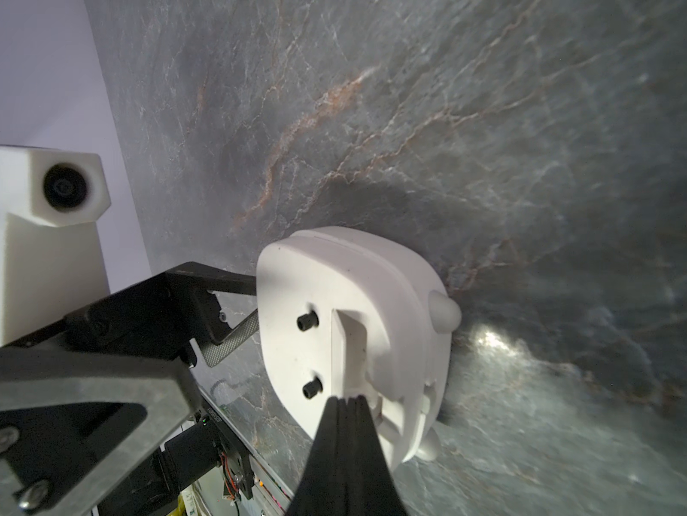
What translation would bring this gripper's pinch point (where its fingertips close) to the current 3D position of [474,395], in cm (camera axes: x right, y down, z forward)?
(5.2, 0.3, 2.1)

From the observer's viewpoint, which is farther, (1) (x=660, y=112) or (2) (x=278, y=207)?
(2) (x=278, y=207)

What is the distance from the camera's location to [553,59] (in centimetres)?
7.7

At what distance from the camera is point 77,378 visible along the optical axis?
0.296 ft

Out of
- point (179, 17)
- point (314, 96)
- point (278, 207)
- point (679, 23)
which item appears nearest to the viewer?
point (679, 23)

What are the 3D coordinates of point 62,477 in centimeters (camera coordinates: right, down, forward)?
(-8.9, 6.5, 9.3)

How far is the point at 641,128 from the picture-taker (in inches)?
2.73

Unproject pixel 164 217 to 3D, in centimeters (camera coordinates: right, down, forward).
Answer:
(-24.9, -5.3, 39.8)

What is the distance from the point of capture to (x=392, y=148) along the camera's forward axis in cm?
11.8

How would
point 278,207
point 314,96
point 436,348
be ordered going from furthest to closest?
point 278,207
point 314,96
point 436,348

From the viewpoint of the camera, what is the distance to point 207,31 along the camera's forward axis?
20.5 cm

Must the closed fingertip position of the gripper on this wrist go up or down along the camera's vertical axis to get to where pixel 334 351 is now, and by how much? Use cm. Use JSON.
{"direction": "up", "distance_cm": 1.8}

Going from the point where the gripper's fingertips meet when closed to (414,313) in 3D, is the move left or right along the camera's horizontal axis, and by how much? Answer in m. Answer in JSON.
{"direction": "right", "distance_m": 0.025}

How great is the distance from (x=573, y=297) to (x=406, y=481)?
129mm

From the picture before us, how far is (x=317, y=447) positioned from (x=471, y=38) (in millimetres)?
119

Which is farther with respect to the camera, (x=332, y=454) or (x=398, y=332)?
(x=398, y=332)

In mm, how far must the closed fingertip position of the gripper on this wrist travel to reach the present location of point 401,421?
20

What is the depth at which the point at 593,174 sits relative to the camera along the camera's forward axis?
77 millimetres

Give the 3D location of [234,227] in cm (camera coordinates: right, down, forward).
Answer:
(-9.2, -2.5, 24.4)

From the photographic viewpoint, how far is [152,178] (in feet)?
1.316

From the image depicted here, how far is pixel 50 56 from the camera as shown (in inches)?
19.01

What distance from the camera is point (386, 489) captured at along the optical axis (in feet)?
0.201

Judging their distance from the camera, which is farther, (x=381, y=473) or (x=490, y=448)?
(x=490, y=448)

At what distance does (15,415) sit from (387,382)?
0.404 feet

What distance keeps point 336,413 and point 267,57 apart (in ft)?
0.569

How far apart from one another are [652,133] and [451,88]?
0.054 metres
